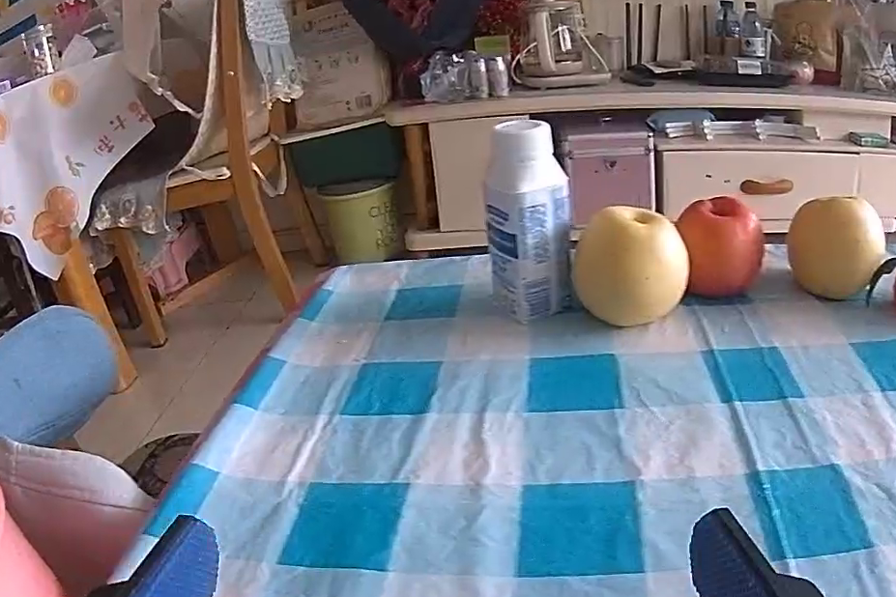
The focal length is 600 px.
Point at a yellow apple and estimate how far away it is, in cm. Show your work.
Location: (631, 267)
Opposite edges: (574, 257), (688, 277)
Size in pixels = √((688 − 574)² + (277 − 257)²) = 116 px
Physical size ≈ 7.6 cm
Depth = focal length × physical size / size in pixels = 600 × 7.6 / 116 = 39.3 cm
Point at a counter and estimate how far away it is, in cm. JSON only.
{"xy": [552, 489], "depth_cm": 28.2}
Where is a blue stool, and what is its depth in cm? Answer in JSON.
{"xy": [30, 378], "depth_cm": 51.6}
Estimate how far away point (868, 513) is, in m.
0.228
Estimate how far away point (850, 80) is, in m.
1.232
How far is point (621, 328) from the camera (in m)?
0.397
